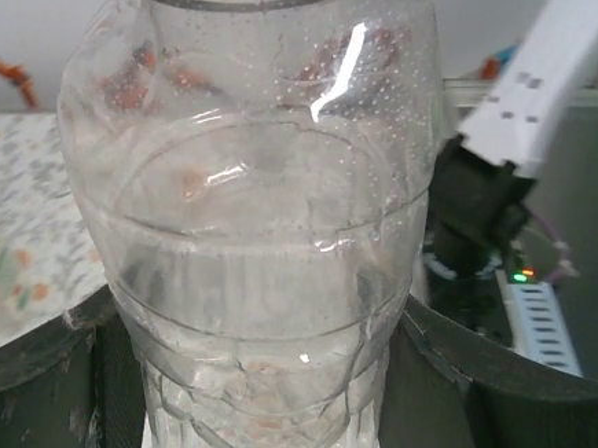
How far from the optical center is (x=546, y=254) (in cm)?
58.0

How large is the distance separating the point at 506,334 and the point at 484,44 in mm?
410

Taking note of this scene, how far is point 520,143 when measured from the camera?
16.62 inches

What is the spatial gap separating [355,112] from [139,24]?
35mm

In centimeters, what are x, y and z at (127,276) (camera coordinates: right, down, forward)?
(-2.8, 0.9, 8.5)

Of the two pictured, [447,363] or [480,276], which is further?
[480,276]

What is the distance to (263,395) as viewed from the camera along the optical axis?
0.287ft

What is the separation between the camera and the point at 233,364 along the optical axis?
85 millimetres

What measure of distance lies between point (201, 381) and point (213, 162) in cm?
3.7

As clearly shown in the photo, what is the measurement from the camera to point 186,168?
0.248 ft

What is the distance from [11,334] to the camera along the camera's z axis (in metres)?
0.506

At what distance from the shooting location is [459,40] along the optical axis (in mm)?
726

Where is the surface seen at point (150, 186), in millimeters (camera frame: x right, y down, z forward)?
(-22, -6, 77)

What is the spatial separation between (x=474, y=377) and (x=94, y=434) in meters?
0.064

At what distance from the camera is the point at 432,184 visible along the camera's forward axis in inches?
18.49

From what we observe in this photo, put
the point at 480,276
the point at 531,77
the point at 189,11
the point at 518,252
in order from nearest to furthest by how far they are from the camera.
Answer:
the point at 189,11 < the point at 531,77 < the point at 480,276 < the point at 518,252

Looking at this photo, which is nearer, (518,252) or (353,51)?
(353,51)
